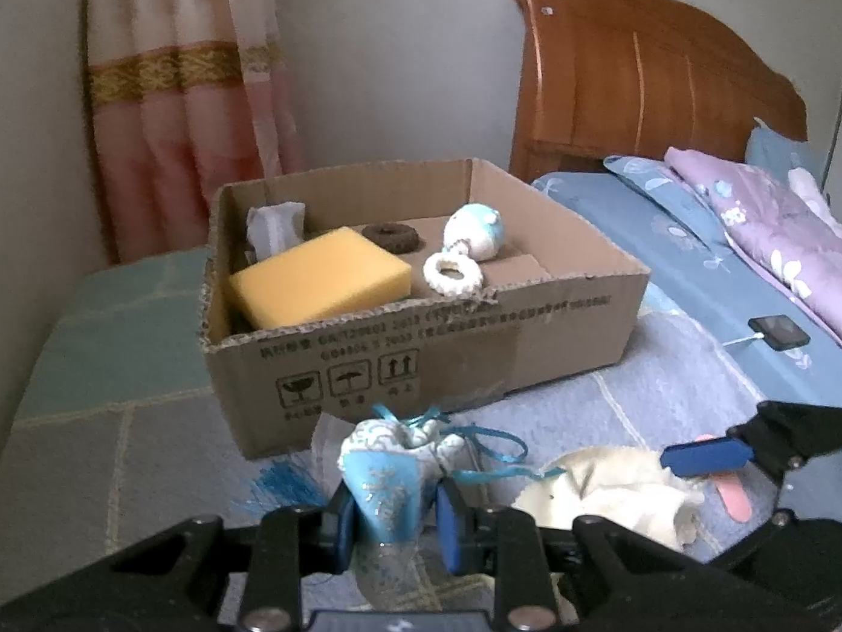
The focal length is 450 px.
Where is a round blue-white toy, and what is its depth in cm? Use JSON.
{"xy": [472, 232], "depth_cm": 32.6}
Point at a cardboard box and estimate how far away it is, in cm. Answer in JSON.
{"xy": [557, 306], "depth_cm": 22.7}
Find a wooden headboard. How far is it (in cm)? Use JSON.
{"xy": [624, 71], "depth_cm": 89.9}
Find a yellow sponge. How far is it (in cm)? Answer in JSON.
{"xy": [338, 273], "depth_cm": 27.3}
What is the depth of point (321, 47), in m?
0.817
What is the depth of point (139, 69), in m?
0.433
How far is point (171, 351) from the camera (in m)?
0.291
